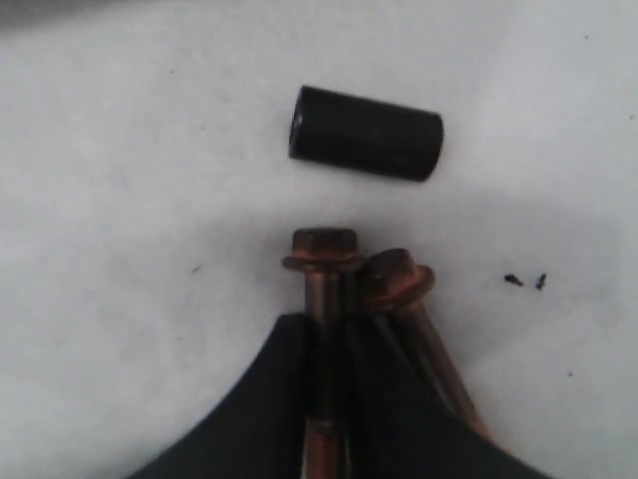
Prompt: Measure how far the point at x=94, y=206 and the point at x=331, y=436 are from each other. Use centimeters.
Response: about 7.6 cm

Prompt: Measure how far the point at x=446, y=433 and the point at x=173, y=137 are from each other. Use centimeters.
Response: about 8.8 cm

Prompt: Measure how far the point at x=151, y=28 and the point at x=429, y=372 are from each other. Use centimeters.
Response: about 10.4 cm

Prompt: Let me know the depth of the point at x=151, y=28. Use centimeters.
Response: about 11.7 cm

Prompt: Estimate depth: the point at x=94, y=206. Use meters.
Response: about 0.117 m

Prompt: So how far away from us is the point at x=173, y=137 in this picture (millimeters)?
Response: about 119 mm

